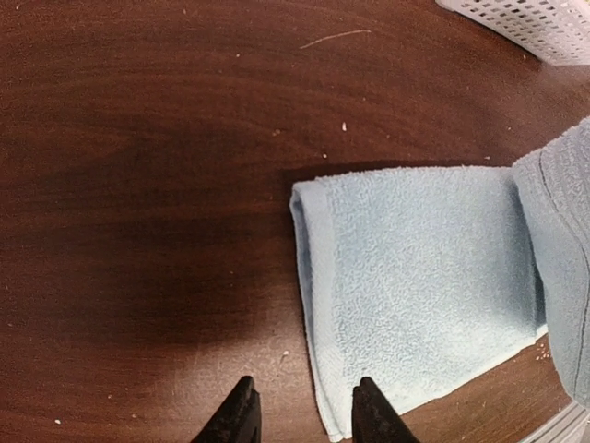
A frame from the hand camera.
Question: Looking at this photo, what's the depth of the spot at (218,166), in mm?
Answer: 146 mm.

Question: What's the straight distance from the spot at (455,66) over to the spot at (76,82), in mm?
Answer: 253 mm.

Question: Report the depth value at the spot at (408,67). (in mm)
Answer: 181 mm.

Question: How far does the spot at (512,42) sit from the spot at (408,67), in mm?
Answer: 170 mm.

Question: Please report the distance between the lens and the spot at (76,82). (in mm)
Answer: 122 mm.

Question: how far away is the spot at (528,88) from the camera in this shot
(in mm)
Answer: 229 mm.

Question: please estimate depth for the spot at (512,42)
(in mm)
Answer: 226 mm.

